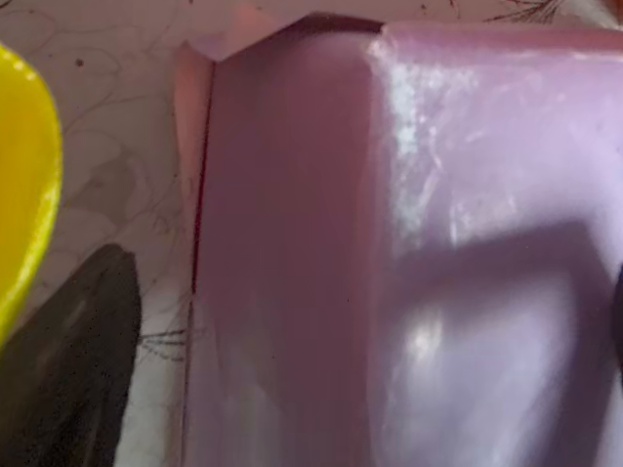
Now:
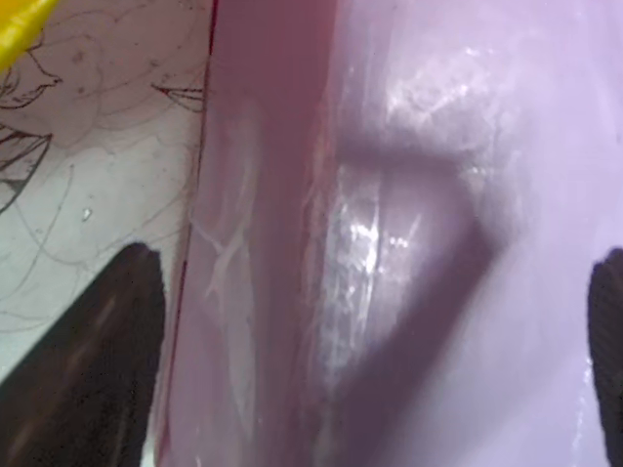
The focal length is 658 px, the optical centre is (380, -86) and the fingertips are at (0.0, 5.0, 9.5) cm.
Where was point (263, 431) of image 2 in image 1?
out of view
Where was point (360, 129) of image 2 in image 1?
[409, 445]
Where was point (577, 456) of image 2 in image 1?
out of view
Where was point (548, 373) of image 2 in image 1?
out of view
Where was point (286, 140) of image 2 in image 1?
[312, 457]
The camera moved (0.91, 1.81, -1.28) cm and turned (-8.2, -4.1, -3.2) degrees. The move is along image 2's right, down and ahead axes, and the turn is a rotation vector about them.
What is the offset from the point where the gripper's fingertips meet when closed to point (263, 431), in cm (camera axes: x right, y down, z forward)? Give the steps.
In image 1: out of view, so can't triangulate
Depth by eye ~ 10.0 cm
Right of the camera ~ -1.8 cm
Down from the camera ~ 7.4 cm
Offset = (right, down, depth) - fingertips = (-1.8, 7.4, 10.0) - (0.0, 5.0, 9.5) = (-1.8, 2.4, 0.5) cm
Between the fingers? no
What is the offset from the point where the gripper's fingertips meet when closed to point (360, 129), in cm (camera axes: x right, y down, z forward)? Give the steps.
In image 1: (409, 445)
Lens distortion: small
Without the rotation = (409, 445) rotated by (8.2, 4.1, 3.2) degrees = (427, 308)
Disparity in y = 308 - 129 = 179 px
Pixels from centre = 308 - (-86) = 394 px
Depth = (focal length * move down - pixels from centre * move ahead) / disparity = (658 * 1.81 - 394 * (-1.28)) / 179 = (1190.98 - (-504.32)) / 179 = 1695.3 / 179 = 9.5 cm
Right of the camera ~ -0.3 cm
Down from the camera ~ 2.9 cm
Offset = (right, down, depth) - fingertips = (-0.3, 2.9, 9.5) - (0.0, 5.0, 9.5) = (-0.3, -2.1, 0.0) cm
Between the fingers? no
